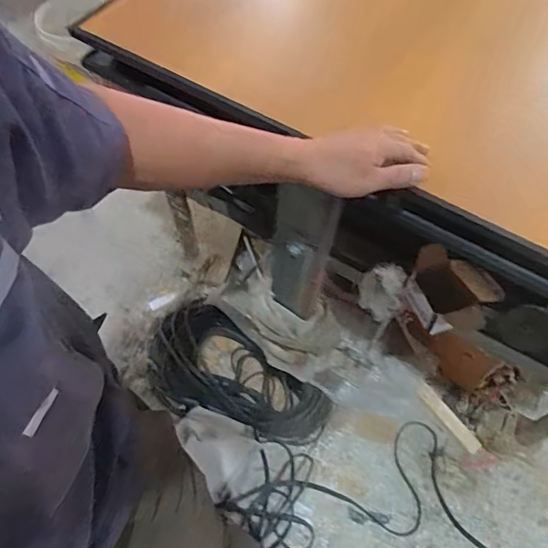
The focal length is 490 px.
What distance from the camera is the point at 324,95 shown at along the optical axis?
4.510 feet

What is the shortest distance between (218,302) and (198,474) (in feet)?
2.721

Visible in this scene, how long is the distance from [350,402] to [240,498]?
1.321ft

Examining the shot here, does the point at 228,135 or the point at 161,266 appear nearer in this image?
the point at 228,135

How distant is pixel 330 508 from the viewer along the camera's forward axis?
4.229ft

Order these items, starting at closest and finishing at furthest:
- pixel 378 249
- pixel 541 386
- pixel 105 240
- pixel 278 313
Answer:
pixel 278 313 → pixel 378 249 → pixel 541 386 → pixel 105 240

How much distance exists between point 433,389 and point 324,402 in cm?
32.8

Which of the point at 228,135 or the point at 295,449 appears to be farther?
the point at 295,449

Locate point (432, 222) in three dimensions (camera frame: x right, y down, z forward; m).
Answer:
(0.193, -0.062, 0.586)

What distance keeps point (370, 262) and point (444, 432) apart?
0.644m

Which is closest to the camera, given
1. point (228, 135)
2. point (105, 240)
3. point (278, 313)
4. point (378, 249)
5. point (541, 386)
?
point (228, 135)

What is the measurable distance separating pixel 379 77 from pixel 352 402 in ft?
2.920

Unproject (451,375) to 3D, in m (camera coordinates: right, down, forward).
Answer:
(0.524, 0.300, 1.409)

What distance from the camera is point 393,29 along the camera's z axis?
3.608 ft

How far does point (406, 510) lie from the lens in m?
1.284

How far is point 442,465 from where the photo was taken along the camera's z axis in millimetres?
1337

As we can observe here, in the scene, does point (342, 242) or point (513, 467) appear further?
point (513, 467)

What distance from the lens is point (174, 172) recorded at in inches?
19.26

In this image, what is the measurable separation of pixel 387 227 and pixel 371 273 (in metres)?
0.112

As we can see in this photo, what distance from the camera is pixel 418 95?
3.833ft

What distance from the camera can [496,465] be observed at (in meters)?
1.329

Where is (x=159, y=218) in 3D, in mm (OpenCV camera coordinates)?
(-424, -204, 1837)

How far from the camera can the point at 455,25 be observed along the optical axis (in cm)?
100.1
